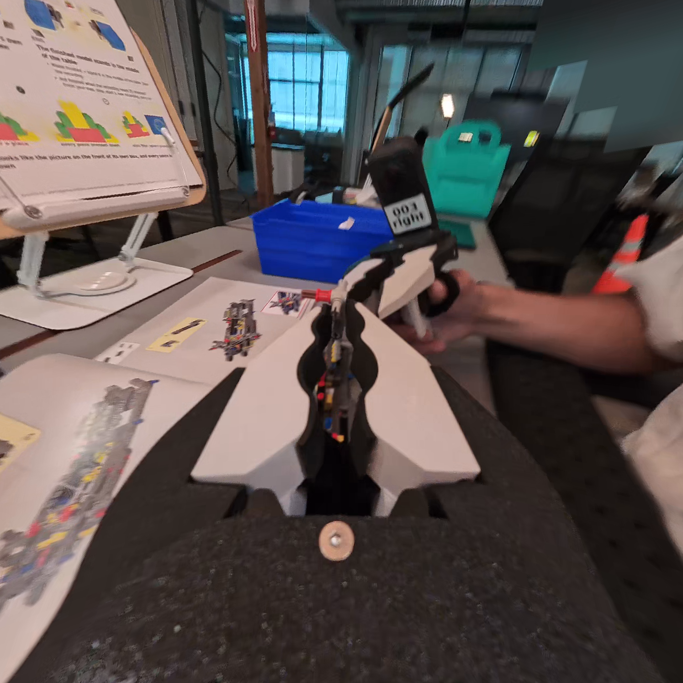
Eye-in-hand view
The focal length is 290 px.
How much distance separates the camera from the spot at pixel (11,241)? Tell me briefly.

193.2 centimetres, roughly.

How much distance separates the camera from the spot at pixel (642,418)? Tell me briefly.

34.4 centimetres, roughly.

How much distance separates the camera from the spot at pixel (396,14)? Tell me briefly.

455.5 centimetres, roughly.

